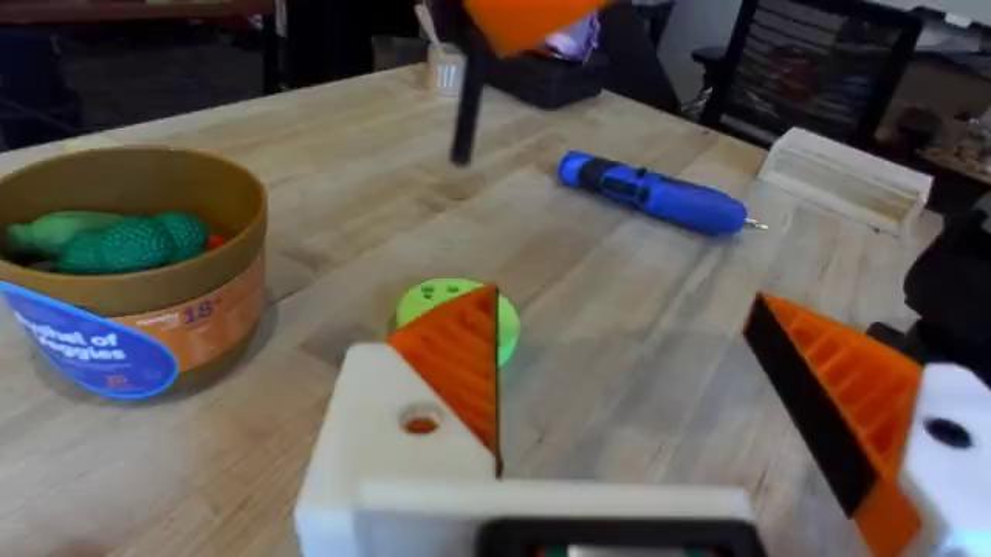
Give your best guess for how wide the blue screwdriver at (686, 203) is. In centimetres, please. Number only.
4
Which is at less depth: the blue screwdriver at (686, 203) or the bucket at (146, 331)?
bucket
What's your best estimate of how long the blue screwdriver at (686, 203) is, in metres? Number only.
0.25
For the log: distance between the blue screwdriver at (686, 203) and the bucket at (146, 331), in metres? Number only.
0.50
